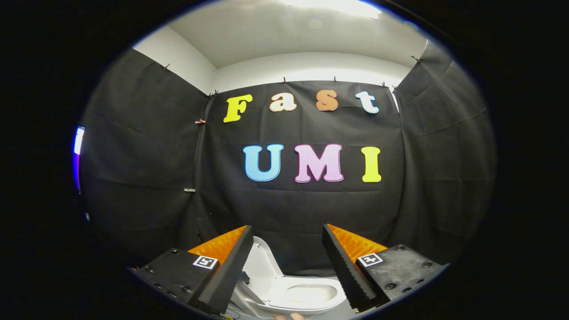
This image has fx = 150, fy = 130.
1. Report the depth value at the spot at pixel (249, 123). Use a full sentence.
From the lens, the spot at pixel (249, 123) is about 125.2 cm away.
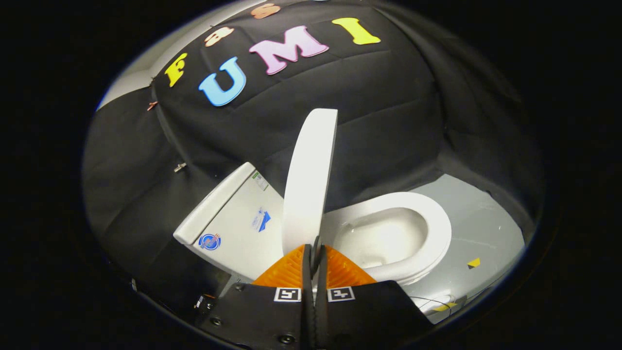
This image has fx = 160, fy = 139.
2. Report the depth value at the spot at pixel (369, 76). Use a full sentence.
From the lens, the spot at pixel (369, 76) is about 60.9 cm away.
